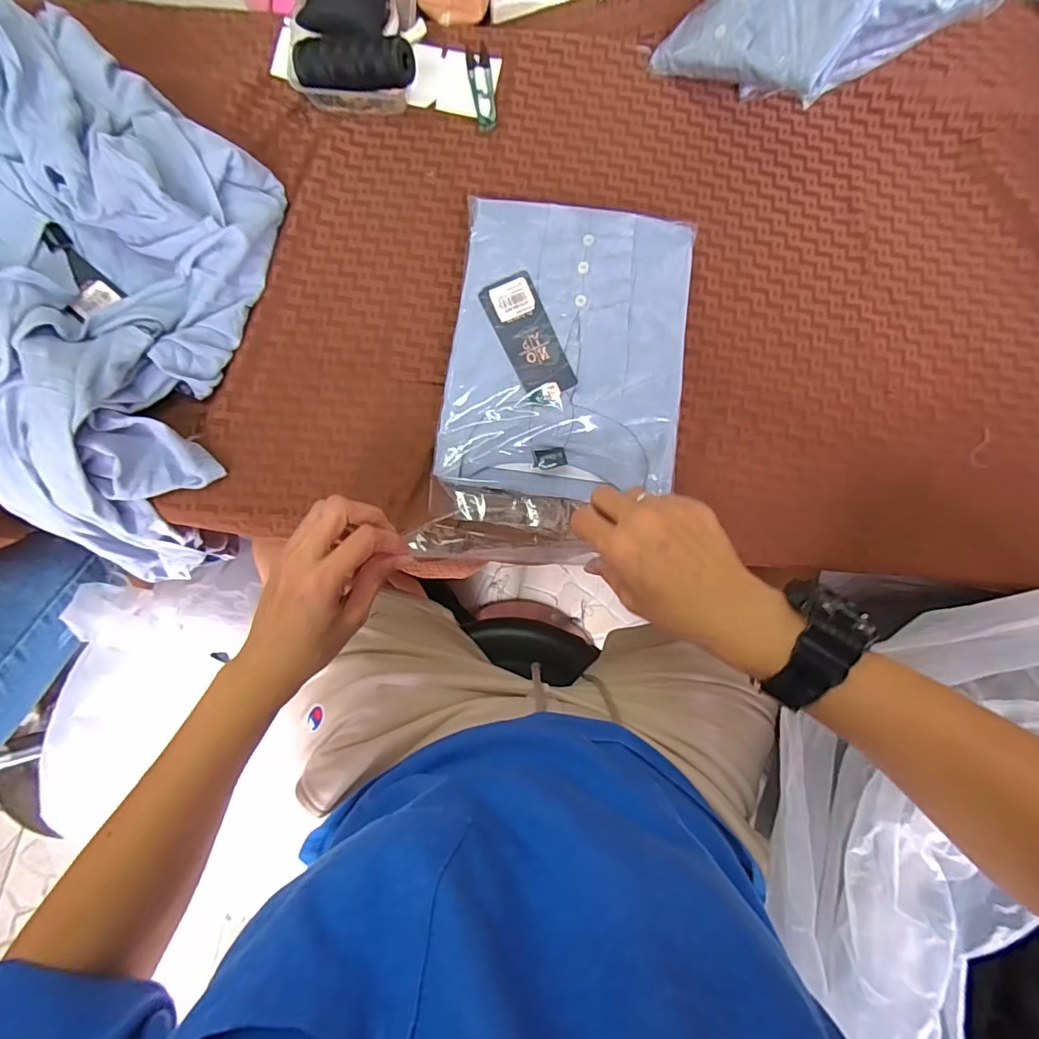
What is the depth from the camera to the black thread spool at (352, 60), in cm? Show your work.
Opposite edges: (290, 65), (415, 63)
Real size across the view ≈ 11.8 cm
Apparent size = √((415 − 290)² + (65 − 63)²) = 125 px
Focal length ≈ 510 px
Depth = focal length × real size / apparent size = 510 × 11.8 / 125 = 48.1 cm
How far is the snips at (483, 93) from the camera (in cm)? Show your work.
Opposite edges: (475, 51), (488, 131)
Real size across the view ≈ 8.5 cm
Apparent size = √((488 − 475)² + (131 − 51)²) = 81 px
Depth = focal length × real size / apparent size = 510 × 8.5 / 81 = 53.5 cm
